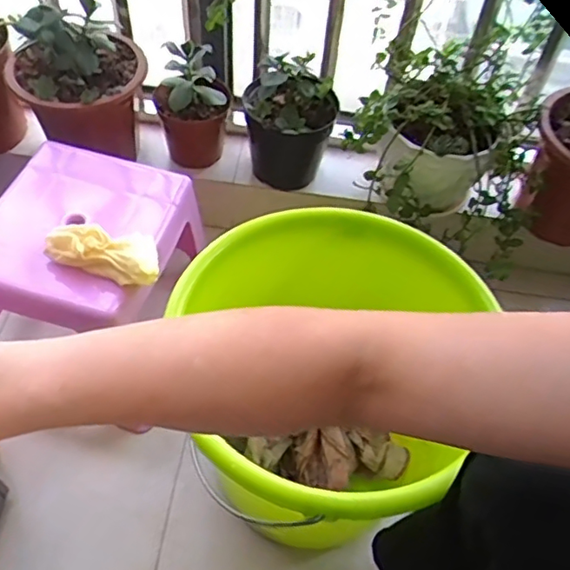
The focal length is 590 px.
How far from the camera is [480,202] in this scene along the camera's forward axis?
2.728ft

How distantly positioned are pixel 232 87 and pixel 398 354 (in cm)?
74.6

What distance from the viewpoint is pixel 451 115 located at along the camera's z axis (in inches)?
31.97

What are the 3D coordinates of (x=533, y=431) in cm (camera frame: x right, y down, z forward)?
(12.1, 7.1, 28.8)

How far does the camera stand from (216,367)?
0.32 metres

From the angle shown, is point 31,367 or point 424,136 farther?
point 424,136

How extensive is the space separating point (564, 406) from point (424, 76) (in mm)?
757

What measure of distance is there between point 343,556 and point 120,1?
795mm

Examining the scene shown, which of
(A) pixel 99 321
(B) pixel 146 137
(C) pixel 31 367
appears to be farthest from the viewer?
(B) pixel 146 137

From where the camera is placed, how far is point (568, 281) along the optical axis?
1004mm

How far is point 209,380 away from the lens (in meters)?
0.32

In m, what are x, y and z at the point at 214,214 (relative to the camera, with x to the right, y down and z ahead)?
(-0.118, -0.118, 0.987)

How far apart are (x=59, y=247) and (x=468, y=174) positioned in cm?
54.8

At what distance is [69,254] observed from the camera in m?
0.64

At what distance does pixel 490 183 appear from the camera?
0.84 m

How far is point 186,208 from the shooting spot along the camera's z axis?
758 mm

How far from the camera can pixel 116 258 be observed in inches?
25.16

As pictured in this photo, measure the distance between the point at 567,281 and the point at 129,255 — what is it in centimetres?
74.6

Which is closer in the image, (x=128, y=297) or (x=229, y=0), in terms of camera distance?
(x=128, y=297)

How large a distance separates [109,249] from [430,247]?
0.34 m

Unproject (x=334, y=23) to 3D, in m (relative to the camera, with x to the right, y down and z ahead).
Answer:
(0.069, -0.368, 0.833)

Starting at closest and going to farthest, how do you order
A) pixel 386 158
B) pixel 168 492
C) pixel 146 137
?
pixel 168 492, pixel 386 158, pixel 146 137

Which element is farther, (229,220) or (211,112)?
(229,220)
